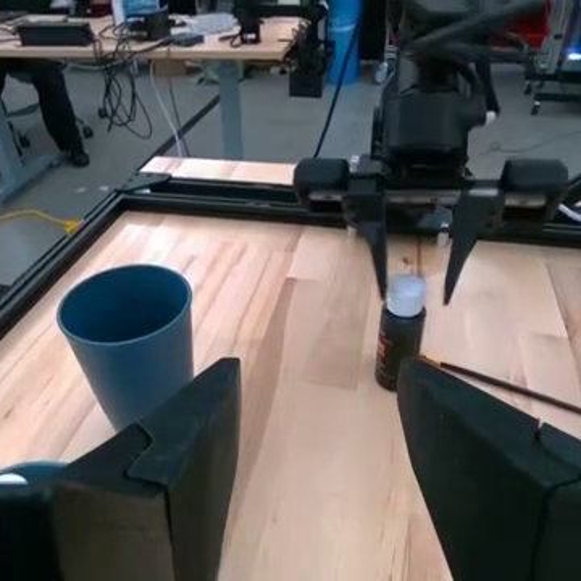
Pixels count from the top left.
Please determine whether the dark paint bottle at 402,323 exceeds 0.69 meters in straight-line distance from the gripper's fingertips.
(A) No
(B) Yes
-> (A)
If the robot moves its gripper to the left, does the gripper head away from the dark blue round cup at 126,312?
(A) No
(B) Yes
-> (A)
